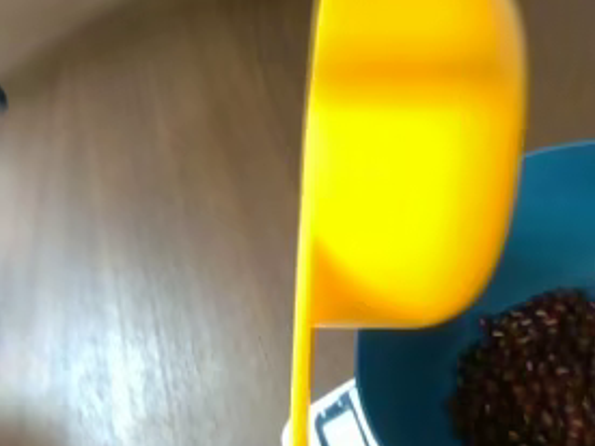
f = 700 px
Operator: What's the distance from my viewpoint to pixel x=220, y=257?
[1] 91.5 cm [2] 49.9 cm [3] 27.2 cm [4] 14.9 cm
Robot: [2]
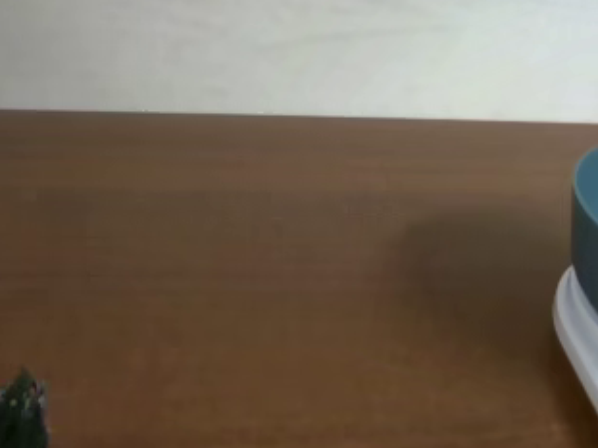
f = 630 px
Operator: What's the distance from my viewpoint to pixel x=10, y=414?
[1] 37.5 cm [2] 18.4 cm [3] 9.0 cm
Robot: [3]
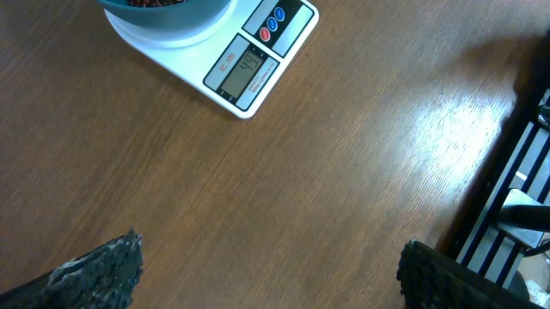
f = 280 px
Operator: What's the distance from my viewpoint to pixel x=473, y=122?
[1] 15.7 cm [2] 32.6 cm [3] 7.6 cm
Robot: [2]
